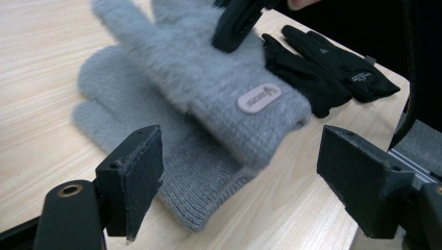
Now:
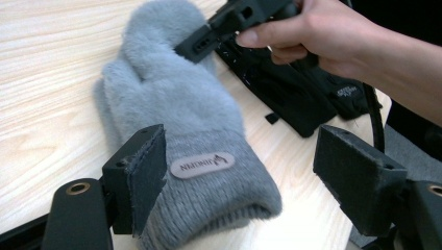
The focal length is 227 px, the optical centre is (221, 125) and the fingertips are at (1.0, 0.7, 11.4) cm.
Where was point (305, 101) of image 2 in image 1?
[319, 86]
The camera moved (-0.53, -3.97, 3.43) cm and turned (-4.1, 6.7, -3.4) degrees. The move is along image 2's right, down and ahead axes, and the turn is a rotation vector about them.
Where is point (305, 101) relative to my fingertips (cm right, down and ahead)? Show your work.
Same point in image 1: (319, 86)
Lens distortion: small
Without the rotation = (319, 86) rotated by (4.1, -6.7, 3.4) degrees = (293, 76)
Parallax in y = 76 - 101 = -25 px
Pixels from centre = 76 - 125 = -49 px
Depth = (focal length * move down - pixels from centre * move ahead) / parallax = (227 * (-3.97) - (-49) * 3.43) / (-25) = (-901.19 - (-168.07)) / (-25) = -733.12 / (-25) = 29.3 cm
Right of the camera: about 11.0 cm
Down from the camera: about -3.0 cm
Offset = (right, down, depth) - fingertips = (11.0, -3.0, 29.3) - (1.0, 0.7, 11.4) = (10.0, -3.7, 17.9) cm
Between the fingers? no
